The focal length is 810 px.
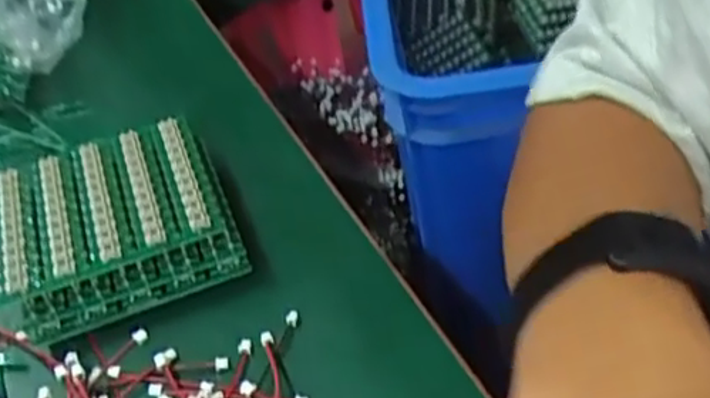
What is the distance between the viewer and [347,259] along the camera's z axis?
13.28 inches

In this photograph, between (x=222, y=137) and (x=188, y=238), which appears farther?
(x=222, y=137)

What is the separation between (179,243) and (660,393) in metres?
0.20

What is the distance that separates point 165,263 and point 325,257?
2.52 inches

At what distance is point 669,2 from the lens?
27.9 cm

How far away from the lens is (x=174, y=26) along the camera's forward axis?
47.3 cm

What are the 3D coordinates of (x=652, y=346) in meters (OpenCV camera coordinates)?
(0.071, 0.035, 0.190)

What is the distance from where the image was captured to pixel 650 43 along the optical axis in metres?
0.29

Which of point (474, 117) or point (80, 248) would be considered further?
point (474, 117)

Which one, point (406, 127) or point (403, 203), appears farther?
point (403, 203)

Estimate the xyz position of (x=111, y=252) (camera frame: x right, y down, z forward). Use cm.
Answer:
(-9.5, 2.1, 32.0)

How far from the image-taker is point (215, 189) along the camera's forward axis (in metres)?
0.35

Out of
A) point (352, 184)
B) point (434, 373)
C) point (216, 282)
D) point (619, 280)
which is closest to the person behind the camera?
point (619, 280)

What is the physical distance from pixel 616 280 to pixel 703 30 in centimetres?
10.6

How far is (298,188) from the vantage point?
370 mm

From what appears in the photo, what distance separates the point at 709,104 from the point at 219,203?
19.4cm

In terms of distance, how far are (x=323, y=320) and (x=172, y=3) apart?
0.26 metres

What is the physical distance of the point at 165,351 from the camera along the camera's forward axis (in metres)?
0.31

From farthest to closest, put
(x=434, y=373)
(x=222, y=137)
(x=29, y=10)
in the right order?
(x=29, y=10), (x=222, y=137), (x=434, y=373)

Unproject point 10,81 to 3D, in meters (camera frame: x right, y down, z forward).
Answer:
(-0.185, -0.063, 0.441)

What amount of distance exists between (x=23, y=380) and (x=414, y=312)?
155 millimetres

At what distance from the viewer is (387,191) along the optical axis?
0.82 meters

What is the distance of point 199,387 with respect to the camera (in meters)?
0.30
